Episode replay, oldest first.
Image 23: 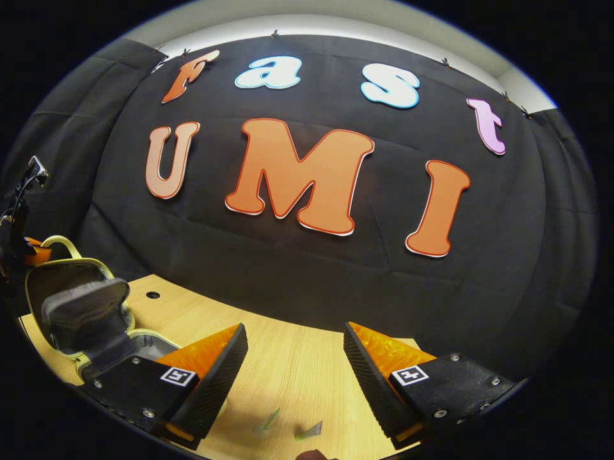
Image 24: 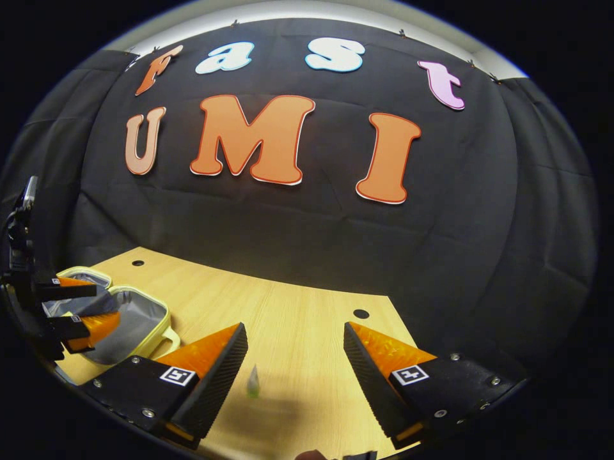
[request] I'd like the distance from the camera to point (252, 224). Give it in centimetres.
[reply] From where the picture was taken, point (252, 224) is about 63.1 centimetres away.
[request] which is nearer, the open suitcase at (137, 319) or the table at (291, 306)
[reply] Between the table at (291, 306) and the open suitcase at (137, 319), the nearer to the camera turns out to be the open suitcase.
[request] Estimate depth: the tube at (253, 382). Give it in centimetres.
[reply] As far as I can tell, the tube at (253, 382) is 28.9 centimetres from the camera.
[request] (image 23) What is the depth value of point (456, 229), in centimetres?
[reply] The estimated depth of point (456, 229) from the camera is 49.4 centimetres.
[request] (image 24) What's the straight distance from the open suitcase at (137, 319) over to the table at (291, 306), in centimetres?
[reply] distance from the open suitcase at (137, 319) to the table at (291, 306) is roughly 45.1 centimetres
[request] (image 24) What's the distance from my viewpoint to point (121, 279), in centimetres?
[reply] The z-distance from the camera to point (121, 279) is 46.3 centimetres.
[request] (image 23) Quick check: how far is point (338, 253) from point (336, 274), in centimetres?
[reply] The distance separating point (338, 253) and point (336, 274) is roughly 7.0 centimetres.
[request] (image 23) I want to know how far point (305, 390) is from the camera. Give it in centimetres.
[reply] As far as I can tell, point (305, 390) is 34.5 centimetres from the camera.
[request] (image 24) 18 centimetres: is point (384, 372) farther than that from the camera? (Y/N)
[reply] N.
